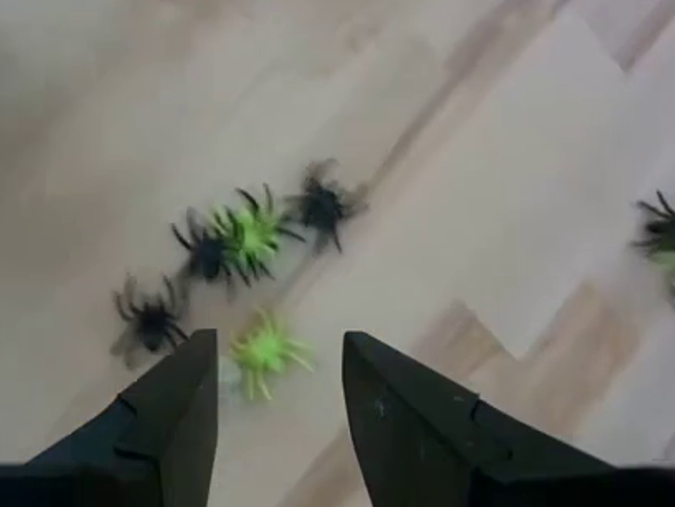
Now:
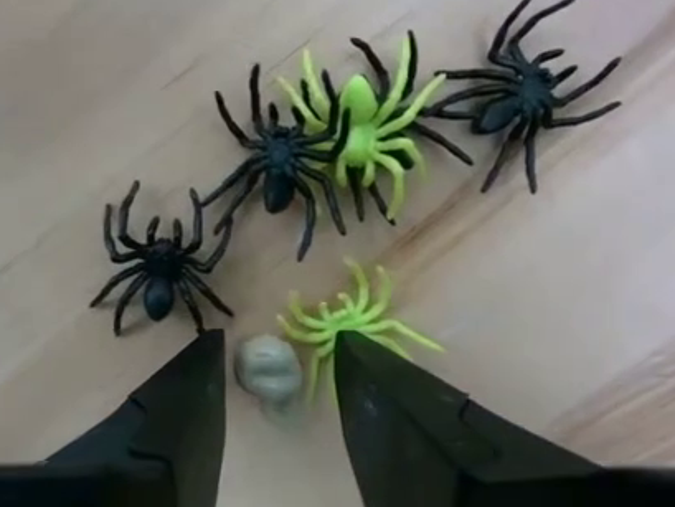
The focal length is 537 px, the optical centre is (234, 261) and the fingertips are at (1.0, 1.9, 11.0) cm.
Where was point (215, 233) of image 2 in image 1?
[181, 298]
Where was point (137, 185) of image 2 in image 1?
[133, 277]
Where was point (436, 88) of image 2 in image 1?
[283, 207]
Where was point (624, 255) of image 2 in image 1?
[395, 280]
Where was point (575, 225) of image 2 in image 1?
[367, 269]
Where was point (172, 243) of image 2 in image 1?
[158, 306]
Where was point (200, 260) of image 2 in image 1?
[174, 313]
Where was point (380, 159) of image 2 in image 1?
[261, 247]
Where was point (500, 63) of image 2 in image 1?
[311, 191]
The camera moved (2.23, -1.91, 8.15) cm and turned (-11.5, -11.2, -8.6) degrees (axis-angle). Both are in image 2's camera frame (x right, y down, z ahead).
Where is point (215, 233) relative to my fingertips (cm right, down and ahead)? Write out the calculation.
Same point in image 1: (181, 298)
Lens distortion: small
With the camera's turn undone = (181, 298) rotated by (11.5, 11.2, 8.6) degrees = (289, 189)
Parallax in x = 289 − 215 = 74 px
Pixels from centre = 289 − 234 = 55 px
Depth = (focal length × move right − pixels from centre × move ahead) ÷ parallax = (537 × 2.23 − 55 × 8.15) ÷ 74 = (1197.51 − 448.25) ÷ 74 = 749.26 ÷ 74 = 10.1 cm
Right of the camera = (x − centre x) × depth ÷ focal length = (215 − 234) × 10.1 ÷ 537 = -0.4 cm
Down from the camera = (y − centre y) × depth ÷ focal length = (233 − 261) × 10.1 ÷ 537 = -0.5 cm
From the fingertips = (right, down, depth) − fingertips = (-0.4, -0.5, 10.1) − (1.0, 1.9, 11.0) = (-1.4, -2.4, -0.9) cm
Between the fingers? no
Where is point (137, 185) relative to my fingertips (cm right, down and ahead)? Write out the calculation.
Same point in image 1: (133, 277)
Lens distortion: small
With the camera's turn undone = (133, 277) rotated by (11.5, 11.2, 8.6) degrees = (245, 162)
Parallax in x = 245 − 137 = 108 px
Pixels from centre = 245 − 234 = 11 px
Depth = (focal length × move right − pixels from centre × move ahead) ÷ parallax = (537 × 2.23 − 11 × 8.15) ÷ 108 = (1197.51 − 89.65) ÷ 108 = 1107.86 ÷ 108 = 10.3 cm
Right of the camera = (x − centre x) × depth ÷ focal length = (137 − 234) × 10.3 ÷ 537 = -1.9 cm
Down from the camera = (y − centre y) × depth ÷ focal length = (185 − 261) × 10.3 ÷ 537 = -1.5 cm
From the fingertips = (right, down, depth) − fingertips = (-1.9, -1.5, 10.3) − (1.0, 1.9, 11.0) = (-2.9, -3.4, -0.7) cm
Between the fingers? no
